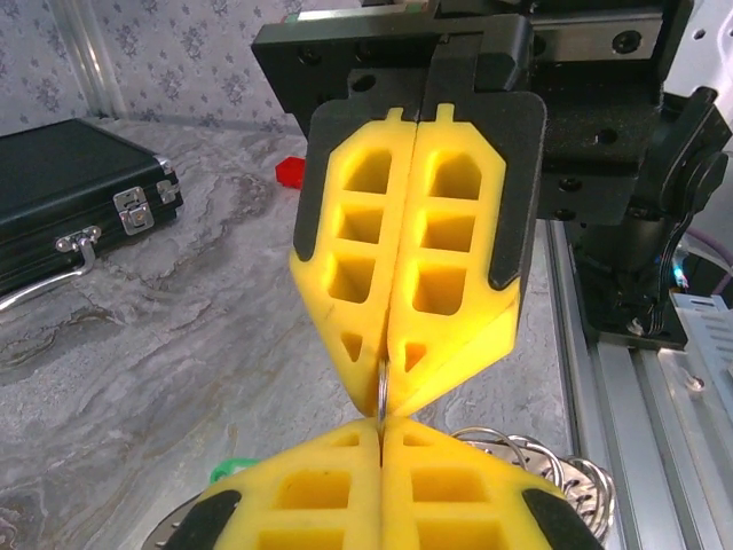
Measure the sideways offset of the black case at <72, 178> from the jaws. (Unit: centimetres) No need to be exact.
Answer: left by 27 centimetres
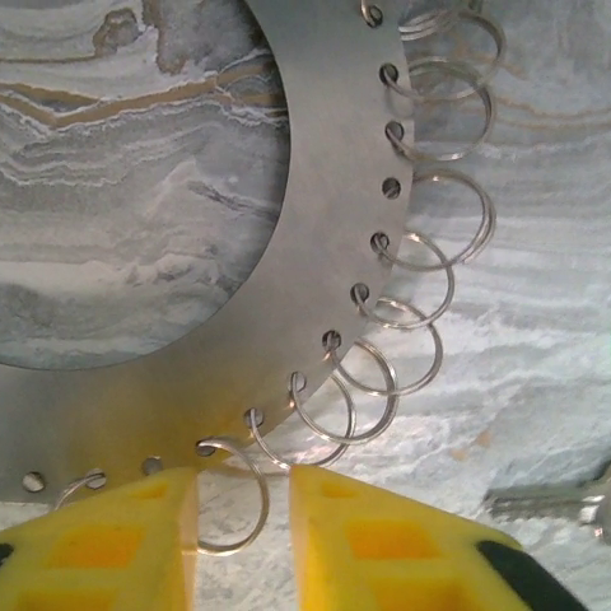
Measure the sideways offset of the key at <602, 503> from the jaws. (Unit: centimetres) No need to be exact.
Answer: right by 9 centimetres
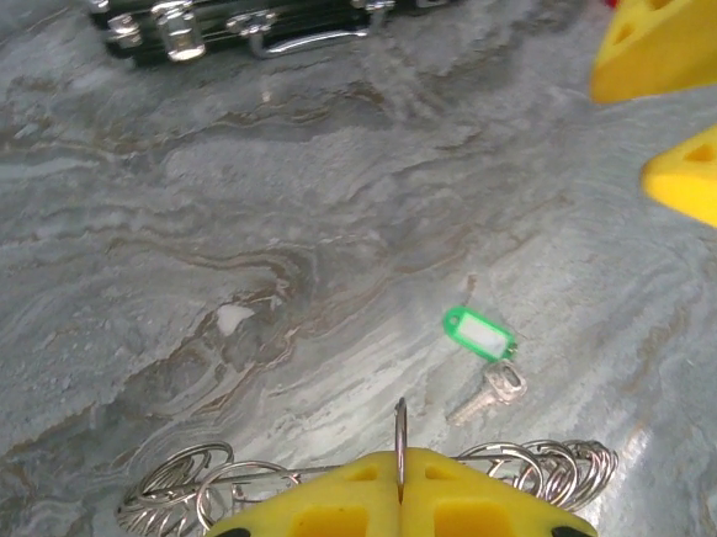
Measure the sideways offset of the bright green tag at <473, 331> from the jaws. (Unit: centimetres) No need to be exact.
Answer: right by 5 centimetres
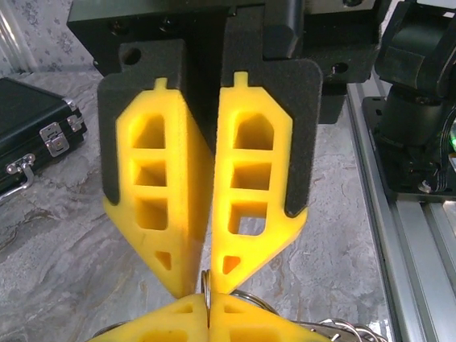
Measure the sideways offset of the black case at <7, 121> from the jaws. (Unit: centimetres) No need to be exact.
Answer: left by 25 centimetres
